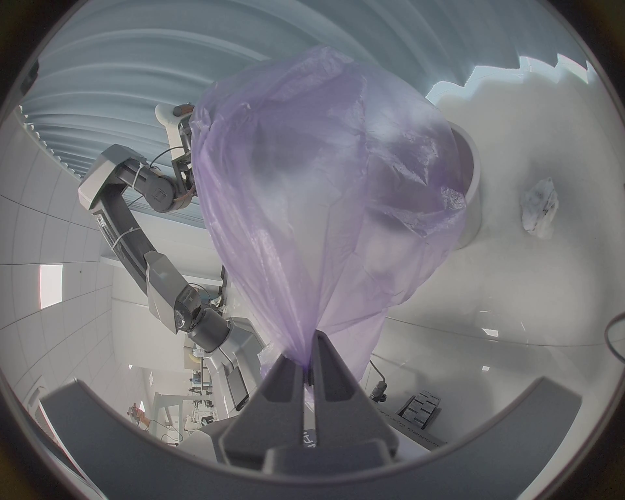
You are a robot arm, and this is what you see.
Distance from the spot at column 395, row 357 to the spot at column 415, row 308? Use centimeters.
I get 15.7 centimeters.
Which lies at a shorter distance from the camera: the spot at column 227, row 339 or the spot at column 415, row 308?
It looks like the spot at column 227, row 339 is nearer.
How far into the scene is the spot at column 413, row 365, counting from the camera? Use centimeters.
35.4 centimeters or so.
